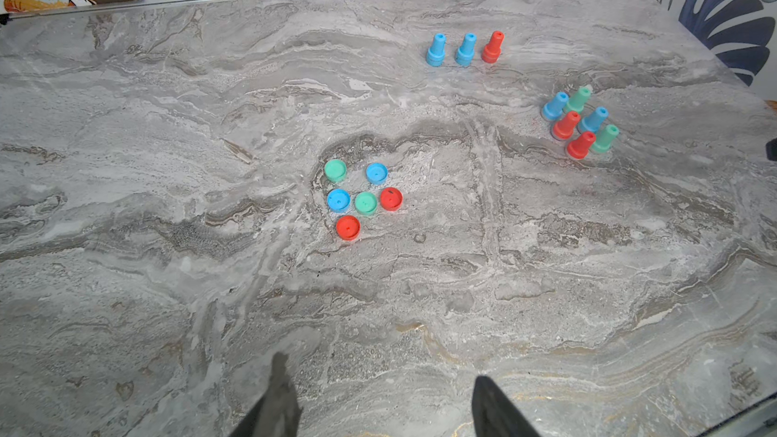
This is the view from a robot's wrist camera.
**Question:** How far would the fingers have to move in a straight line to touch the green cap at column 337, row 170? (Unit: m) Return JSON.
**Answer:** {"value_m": 0.305}

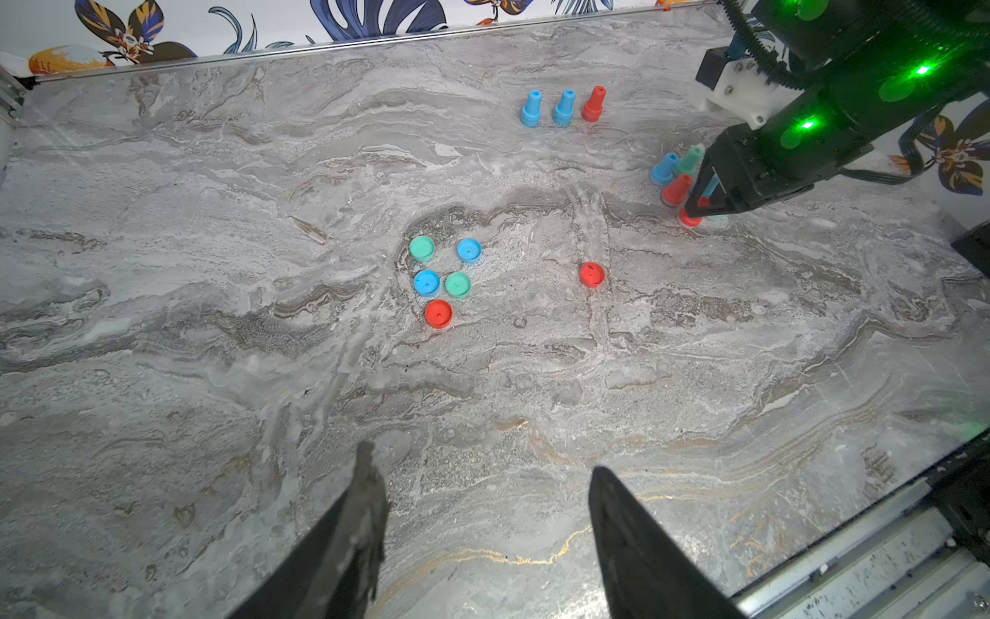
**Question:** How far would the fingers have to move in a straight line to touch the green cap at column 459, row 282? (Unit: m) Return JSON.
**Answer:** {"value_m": 0.270}

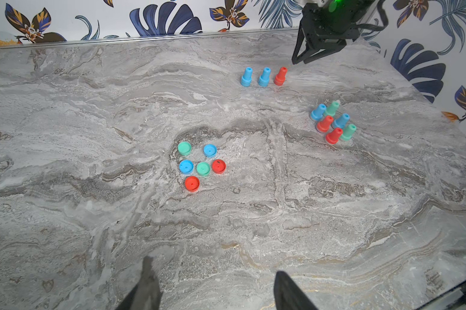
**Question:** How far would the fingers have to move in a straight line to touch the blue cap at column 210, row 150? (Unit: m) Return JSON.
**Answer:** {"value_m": 0.317}

